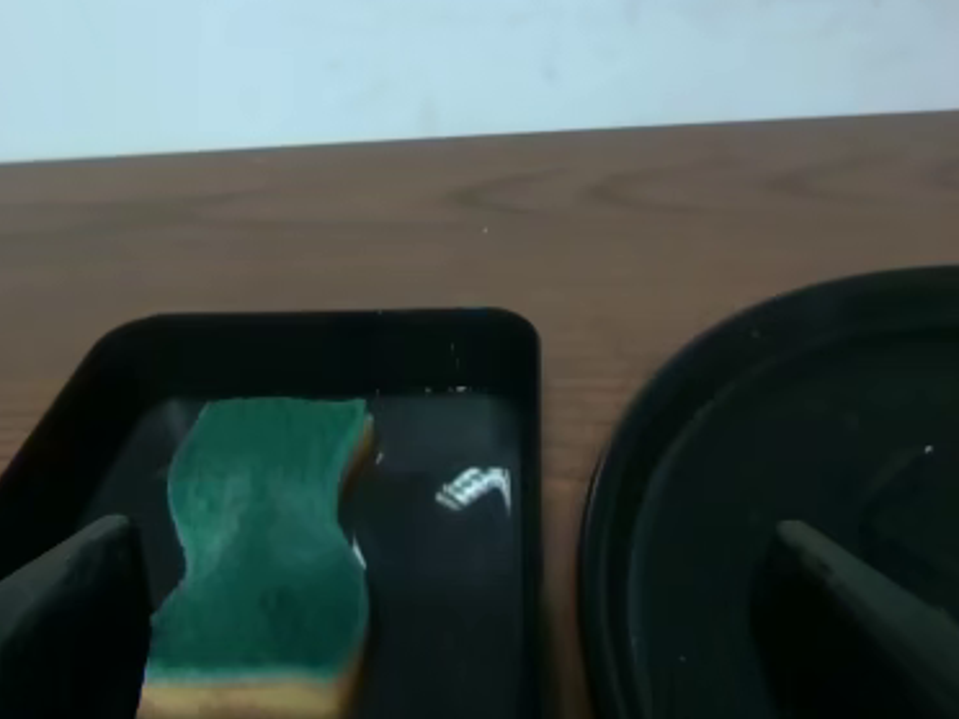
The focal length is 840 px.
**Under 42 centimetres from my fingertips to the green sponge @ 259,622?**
yes

